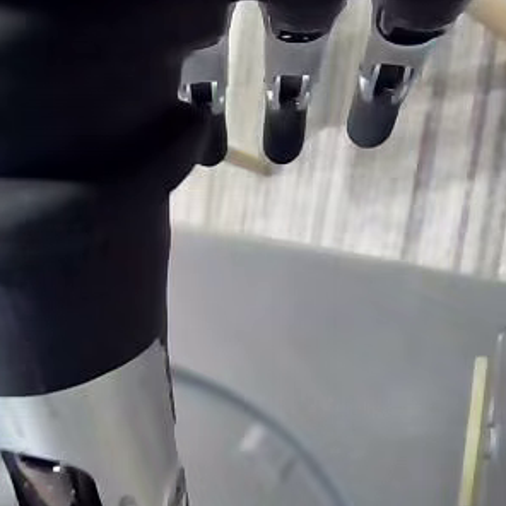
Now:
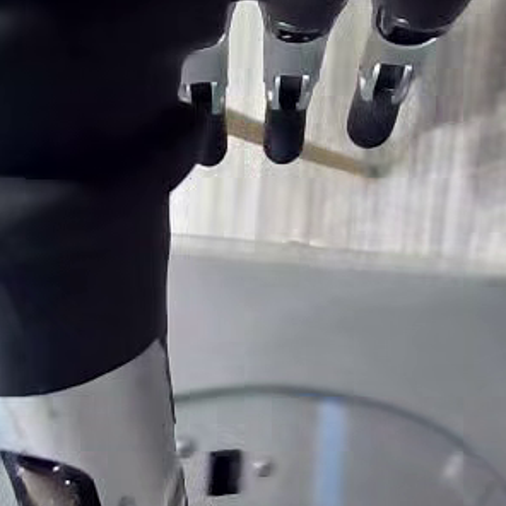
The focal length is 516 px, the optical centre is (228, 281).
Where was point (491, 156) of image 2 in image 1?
[367, 158]
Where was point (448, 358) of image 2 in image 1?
[251, 328]
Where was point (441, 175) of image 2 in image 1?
[325, 174]
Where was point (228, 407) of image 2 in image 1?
out of view
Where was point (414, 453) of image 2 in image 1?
[209, 425]
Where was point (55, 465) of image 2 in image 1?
on the gripper
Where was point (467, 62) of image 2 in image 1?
[352, 64]
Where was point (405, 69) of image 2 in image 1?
on the gripper
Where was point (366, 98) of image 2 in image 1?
on the gripper
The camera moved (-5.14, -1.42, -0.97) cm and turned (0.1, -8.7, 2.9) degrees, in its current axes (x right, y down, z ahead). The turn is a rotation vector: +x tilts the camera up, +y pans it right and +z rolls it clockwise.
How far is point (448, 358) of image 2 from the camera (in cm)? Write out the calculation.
In image 1: (251, 328)
Lens distortion: small
With the camera's turn undone = (251, 328) rotated by (-0.1, 8.7, -2.9) degrees = (333, 327)
Disparity in x = 333 - 448 = -115 px
Pixels from centre = 333 - 228 = 105 px
Depth = (focal length · move right - pixels from centre · move ahead) / disparity = (516 · (-5.14) - 105 · (-0.97)) / (-115) = (-2652.24 - (-101.85)) / (-115) = -2550.39 / (-115) = 22.2 cm
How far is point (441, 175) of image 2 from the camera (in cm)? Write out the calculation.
In image 1: (325, 174)
Lens distortion: small
With the camera's turn undone = (325, 174) rotated by (-0.1, 8.7, -2.9) degrees = (403, 164)
Disparity in x = 403 - 441 = -38 px
Pixels from centre = 403 - 228 = 175 px
Depth = (focal length · move right - pixels from centre · move ahead) / disparity = (516 · (-5.14) - 175 · (-0.97)) / (-38) = (-2652.24 - (-169.75)) / (-38) = -2482.49 / (-38) = 65.3 cm
